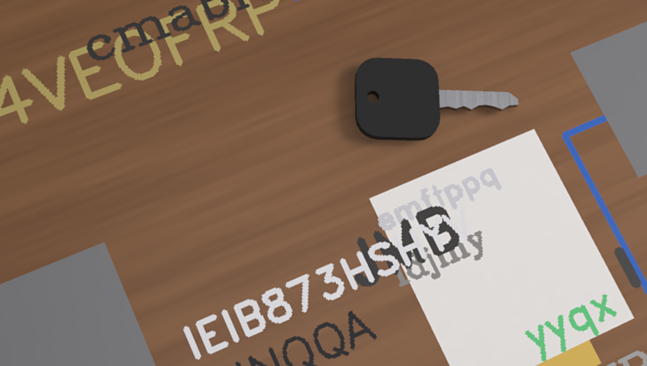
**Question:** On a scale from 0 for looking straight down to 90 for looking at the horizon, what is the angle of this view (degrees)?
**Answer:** 18

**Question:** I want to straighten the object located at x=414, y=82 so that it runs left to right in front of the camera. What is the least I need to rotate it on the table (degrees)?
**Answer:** 1

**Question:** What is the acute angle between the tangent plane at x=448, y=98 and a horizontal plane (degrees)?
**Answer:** 0

